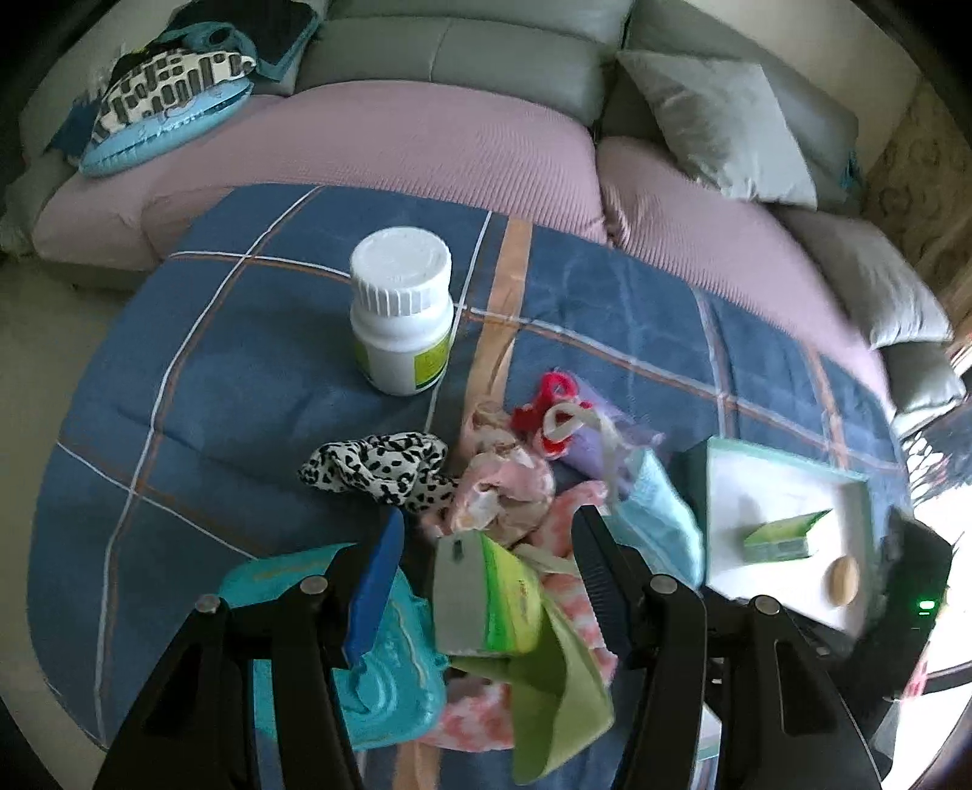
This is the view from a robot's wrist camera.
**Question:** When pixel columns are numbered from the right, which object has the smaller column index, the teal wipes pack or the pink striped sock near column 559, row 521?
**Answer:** The pink striped sock.

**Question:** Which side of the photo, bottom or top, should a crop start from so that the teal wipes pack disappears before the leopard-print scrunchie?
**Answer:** Bottom.

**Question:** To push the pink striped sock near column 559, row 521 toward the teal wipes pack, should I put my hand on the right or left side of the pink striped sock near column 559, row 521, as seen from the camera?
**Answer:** Right.

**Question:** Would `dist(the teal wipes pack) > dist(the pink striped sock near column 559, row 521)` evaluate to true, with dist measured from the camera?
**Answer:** No.

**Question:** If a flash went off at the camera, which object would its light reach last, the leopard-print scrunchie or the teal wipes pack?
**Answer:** The leopard-print scrunchie.

